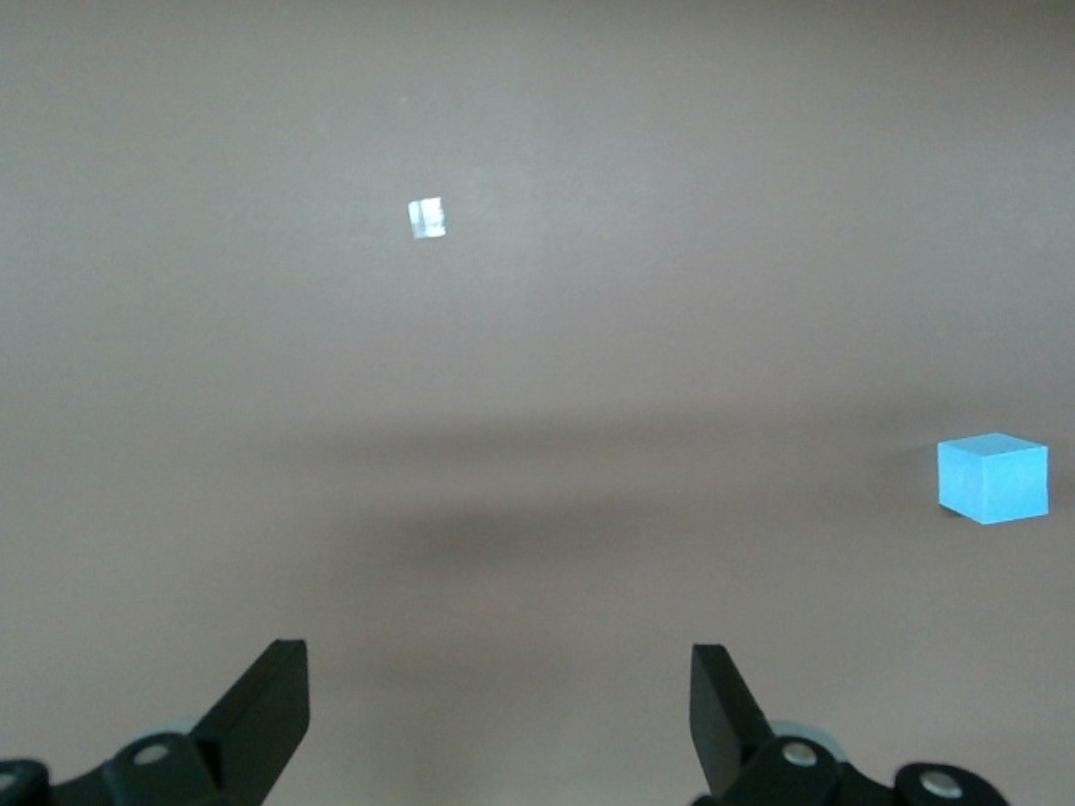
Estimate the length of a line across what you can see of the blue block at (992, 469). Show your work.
Real size ~ 8.1 cm
Endpoints: (992, 434), (992, 523)
Size in the image = 523 - 434 = 89 px
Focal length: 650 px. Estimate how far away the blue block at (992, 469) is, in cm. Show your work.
Depth = focal length * real size / size in the image = 650 * 8.1 / 89 = 59.2 cm
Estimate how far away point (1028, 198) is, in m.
0.553
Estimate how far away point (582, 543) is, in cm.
59.0
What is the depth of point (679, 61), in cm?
51.6
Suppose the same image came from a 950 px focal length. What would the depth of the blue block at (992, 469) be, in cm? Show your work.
Depth = focal length * real size / size in the image = 950 * 8.1 / 89 = 86.5 cm
